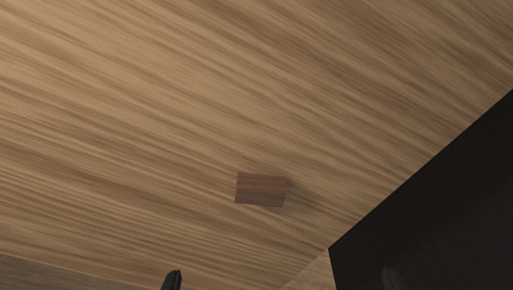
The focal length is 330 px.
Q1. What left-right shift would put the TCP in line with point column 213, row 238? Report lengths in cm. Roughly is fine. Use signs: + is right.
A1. -7

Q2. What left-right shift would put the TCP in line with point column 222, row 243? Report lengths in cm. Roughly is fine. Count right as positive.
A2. -6

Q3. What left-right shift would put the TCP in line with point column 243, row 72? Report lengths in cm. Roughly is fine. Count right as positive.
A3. -2

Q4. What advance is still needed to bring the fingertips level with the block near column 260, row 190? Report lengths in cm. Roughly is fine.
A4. 23

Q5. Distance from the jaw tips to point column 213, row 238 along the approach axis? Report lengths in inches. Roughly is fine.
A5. 10

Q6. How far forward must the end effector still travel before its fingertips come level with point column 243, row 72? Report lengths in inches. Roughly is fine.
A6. 10

